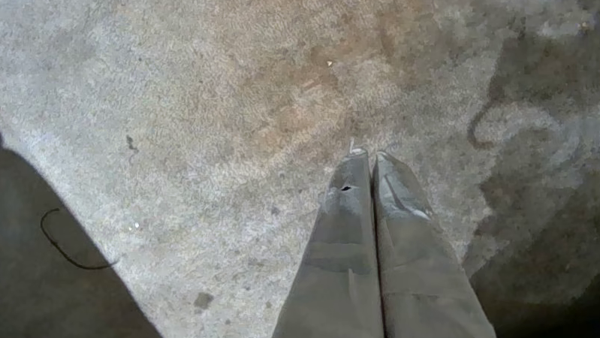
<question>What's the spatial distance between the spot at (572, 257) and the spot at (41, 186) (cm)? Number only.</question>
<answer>56.9</answer>
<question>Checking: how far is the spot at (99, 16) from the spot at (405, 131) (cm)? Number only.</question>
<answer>32.0</answer>
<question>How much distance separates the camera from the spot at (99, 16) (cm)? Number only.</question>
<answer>49.2</answer>
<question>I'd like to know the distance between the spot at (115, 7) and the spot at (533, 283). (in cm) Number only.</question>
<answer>51.0</answer>
